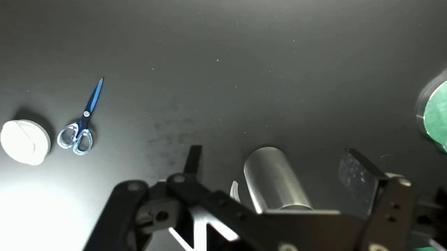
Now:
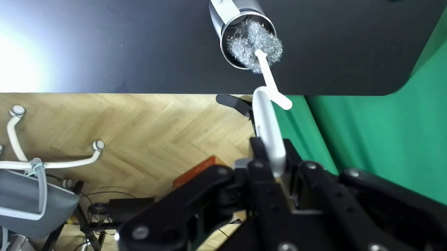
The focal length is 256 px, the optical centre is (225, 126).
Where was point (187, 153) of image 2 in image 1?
out of view
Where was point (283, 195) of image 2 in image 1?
on the gripper
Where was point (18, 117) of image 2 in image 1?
out of view
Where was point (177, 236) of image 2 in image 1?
on the gripper
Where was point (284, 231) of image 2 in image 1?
on the gripper
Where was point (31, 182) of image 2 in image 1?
out of view
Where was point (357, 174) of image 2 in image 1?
on the gripper
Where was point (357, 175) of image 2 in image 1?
on the gripper
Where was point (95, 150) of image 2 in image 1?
out of view
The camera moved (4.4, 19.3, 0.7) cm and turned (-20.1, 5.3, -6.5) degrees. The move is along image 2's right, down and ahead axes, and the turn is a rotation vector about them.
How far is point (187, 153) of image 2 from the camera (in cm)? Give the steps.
In image 1: out of view, so can't triangulate
Estimated depth ≈ 182.5 cm
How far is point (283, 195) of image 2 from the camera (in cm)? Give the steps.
In image 1: it moves with the camera, so can't triangulate
Estimated depth ≈ 9.7 cm
